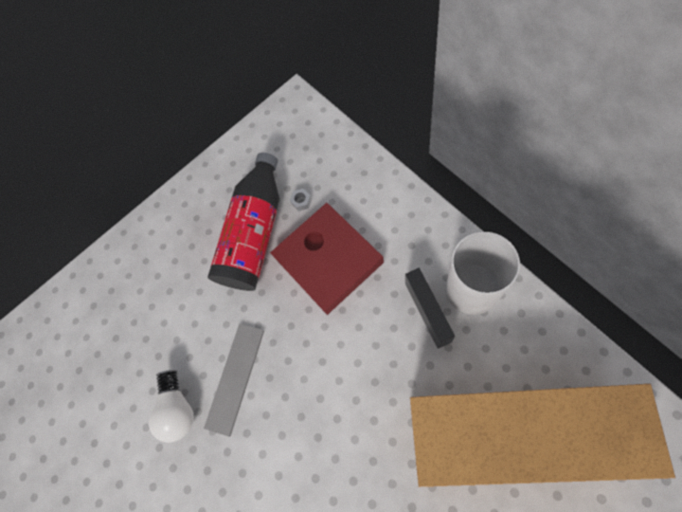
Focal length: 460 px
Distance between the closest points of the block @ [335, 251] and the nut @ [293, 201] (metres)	0.023
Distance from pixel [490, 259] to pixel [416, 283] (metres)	0.093
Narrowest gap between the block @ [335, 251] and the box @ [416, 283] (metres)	0.040
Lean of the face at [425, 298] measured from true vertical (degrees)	90
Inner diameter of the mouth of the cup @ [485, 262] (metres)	0.065
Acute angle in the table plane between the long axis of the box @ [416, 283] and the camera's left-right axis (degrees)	67
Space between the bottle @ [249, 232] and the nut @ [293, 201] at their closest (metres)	0.014
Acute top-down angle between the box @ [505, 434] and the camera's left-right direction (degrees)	3
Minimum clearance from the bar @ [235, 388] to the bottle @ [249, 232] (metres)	0.045
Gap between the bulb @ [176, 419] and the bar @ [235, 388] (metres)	0.014
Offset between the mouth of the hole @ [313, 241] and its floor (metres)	0.012
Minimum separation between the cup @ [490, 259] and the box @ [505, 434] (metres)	0.094
